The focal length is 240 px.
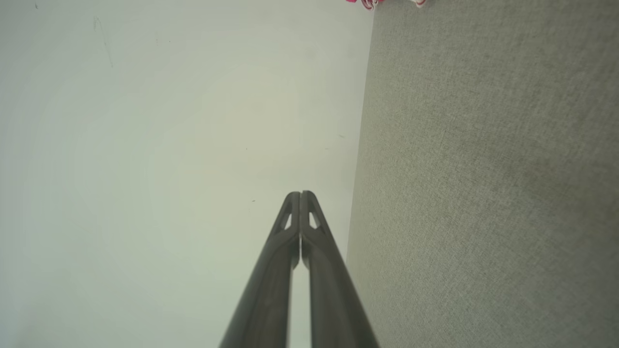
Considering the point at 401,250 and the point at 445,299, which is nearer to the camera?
the point at 445,299

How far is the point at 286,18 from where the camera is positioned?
0.466 m

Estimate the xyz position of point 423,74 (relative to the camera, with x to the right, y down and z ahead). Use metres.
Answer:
(0.102, -0.106, 0.210)

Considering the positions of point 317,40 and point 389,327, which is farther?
point 317,40

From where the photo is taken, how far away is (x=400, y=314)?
0.887 feet

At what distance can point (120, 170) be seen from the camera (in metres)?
0.527

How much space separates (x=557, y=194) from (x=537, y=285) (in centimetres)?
5.1

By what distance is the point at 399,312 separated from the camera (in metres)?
0.273

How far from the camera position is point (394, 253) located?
0.919 ft

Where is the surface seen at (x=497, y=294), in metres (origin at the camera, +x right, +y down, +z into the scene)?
(0.119, 0.065, 0.146)

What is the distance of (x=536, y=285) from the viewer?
0.401 feet

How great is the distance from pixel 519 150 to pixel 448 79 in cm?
8.2

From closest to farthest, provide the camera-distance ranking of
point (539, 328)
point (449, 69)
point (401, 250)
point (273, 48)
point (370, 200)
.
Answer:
point (539, 328) < point (449, 69) < point (401, 250) < point (370, 200) < point (273, 48)

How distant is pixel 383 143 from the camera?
11.99 inches

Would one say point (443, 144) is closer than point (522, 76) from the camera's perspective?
No

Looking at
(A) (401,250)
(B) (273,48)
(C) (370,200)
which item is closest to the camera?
(A) (401,250)

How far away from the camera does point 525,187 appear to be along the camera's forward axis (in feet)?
0.412

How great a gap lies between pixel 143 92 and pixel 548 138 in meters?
0.609

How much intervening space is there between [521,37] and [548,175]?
7.6 centimetres

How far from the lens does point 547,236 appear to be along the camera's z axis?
0.115 meters

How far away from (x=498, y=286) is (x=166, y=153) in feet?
1.958

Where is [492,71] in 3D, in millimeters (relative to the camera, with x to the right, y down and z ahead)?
(112, -74, 141)
